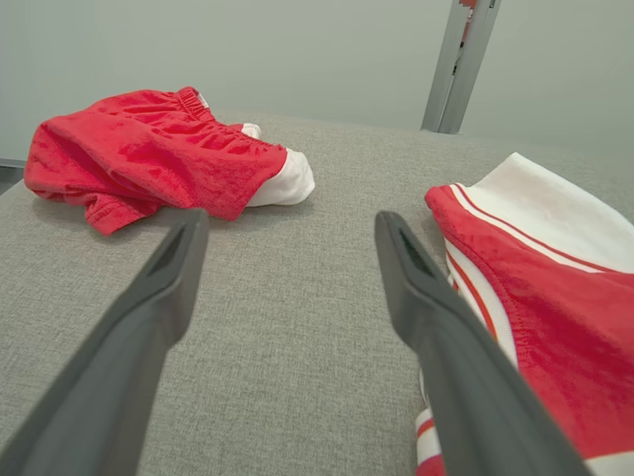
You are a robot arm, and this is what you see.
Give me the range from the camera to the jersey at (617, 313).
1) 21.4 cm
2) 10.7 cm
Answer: 1
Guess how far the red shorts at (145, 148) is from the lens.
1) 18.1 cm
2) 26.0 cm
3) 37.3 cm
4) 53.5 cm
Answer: 2
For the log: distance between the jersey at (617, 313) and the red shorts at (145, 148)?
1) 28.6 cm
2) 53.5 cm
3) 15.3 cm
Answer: 1
